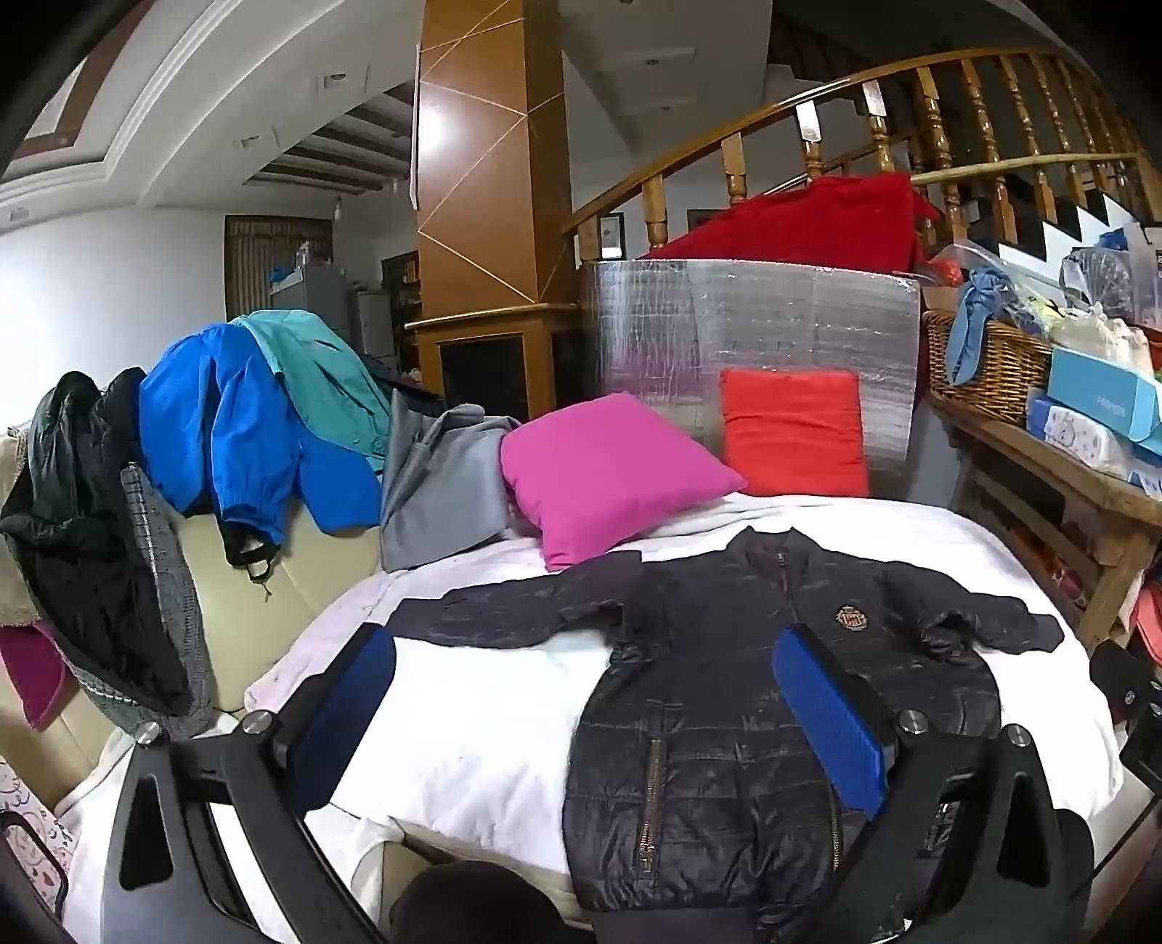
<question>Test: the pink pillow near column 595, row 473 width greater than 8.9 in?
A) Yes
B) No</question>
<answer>A) Yes</answer>
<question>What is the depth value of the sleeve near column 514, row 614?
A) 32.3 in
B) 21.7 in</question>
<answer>B) 21.7 in</answer>
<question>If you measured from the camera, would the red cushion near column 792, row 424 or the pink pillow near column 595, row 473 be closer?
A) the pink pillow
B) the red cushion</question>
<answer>A) the pink pillow</answer>
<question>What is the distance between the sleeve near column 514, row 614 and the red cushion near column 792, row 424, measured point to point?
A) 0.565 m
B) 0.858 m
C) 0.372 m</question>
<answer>B) 0.858 m</answer>
